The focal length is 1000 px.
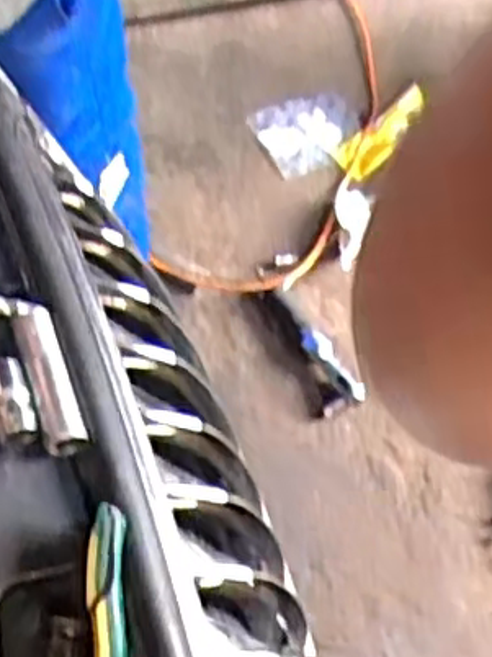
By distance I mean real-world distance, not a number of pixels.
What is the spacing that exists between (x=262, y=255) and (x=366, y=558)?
1.856ft

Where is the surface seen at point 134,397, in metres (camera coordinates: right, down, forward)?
(-0.061, 0.038, 0.540)

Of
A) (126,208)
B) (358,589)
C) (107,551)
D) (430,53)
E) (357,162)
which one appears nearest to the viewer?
(107,551)

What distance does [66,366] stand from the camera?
0.509 metres

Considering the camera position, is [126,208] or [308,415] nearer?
[126,208]

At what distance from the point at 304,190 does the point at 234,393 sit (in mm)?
459

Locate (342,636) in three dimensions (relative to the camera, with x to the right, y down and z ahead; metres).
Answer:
(0.130, 0.417, 1.347)

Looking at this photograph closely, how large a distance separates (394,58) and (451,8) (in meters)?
0.202

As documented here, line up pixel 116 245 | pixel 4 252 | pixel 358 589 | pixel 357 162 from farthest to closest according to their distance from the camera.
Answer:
1. pixel 357 162
2. pixel 358 589
3. pixel 116 245
4. pixel 4 252

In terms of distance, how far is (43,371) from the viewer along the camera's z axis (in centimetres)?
49.7

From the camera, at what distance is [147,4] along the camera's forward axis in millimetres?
1974

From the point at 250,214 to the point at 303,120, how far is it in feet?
0.660

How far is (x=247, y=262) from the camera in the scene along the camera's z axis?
171.2cm

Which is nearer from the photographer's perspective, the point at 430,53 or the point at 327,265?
the point at 327,265

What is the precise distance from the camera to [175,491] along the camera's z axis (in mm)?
520

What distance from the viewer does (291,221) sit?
1.714 m

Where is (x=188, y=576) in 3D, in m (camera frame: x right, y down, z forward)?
(-0.028, 0.123, 0.491)

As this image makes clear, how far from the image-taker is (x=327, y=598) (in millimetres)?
1362

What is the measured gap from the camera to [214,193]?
1.674m

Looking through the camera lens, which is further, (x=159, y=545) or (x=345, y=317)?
(x=345, y=317)

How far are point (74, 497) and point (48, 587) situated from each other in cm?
4.5

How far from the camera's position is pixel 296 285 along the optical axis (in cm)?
156.9

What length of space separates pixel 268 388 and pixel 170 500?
93.4 cm
